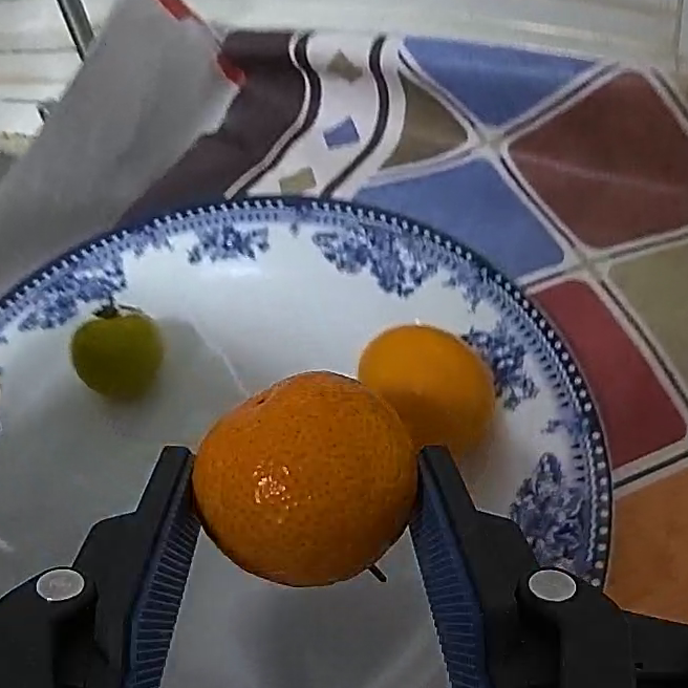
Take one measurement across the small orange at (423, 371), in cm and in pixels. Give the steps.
Real span ≈ 3.8 cm
Endpoints: (388, 328), (483, 444)
Span in the image = √((483 - 388)² + (444 - 328)²) = 150 px
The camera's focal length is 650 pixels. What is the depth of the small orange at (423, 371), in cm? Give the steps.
Distance = focal length × real span / span in the image = 650 × 3.8 / 150 = 16.5 cm
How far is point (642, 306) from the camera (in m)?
0.185
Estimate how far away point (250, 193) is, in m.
0.258
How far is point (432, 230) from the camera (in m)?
0.207
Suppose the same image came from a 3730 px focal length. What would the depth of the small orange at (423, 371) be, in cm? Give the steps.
Distance = focal length × real span / span in the image = 3730 × 3.8 / 150 = 94.5 cm
